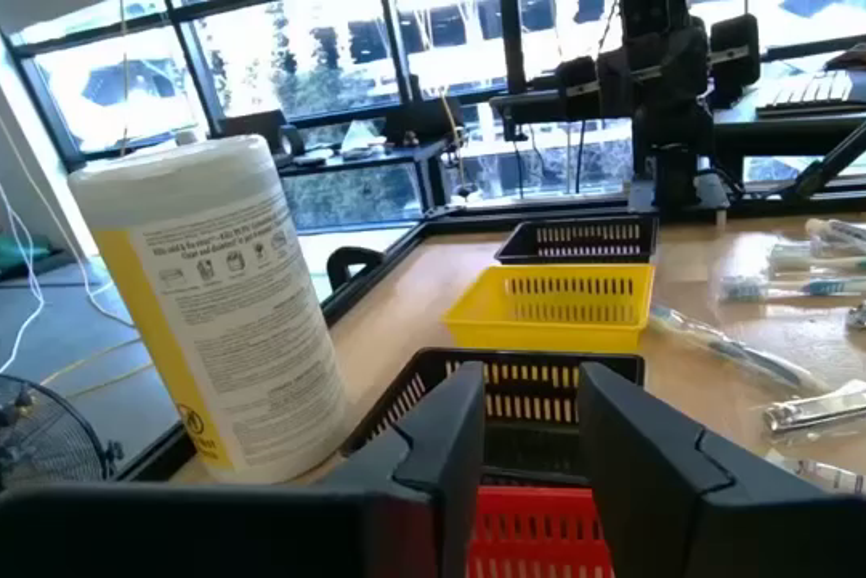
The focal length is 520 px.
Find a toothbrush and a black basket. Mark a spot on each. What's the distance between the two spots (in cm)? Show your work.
Toothbrush: pixel (741, 288), depth ≈ 47.7 cm
Black basket: pixel (613, 240), depth ≈ 57.7 cm
Offset in the image plane ≈ 10.8 cm
Depth offset = 57.7 - 47.7 = 10.0 cm
Straight-line distance = sqrt(offset in the image plane^2 + depth offset^2) = sqrt(10.8^2 + 10.0^2) = 14.7 cm
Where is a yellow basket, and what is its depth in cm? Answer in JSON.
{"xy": [538, 307], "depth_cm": 47.7}
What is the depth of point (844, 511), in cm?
3.7
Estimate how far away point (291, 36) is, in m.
2.806
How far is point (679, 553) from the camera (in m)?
0.062
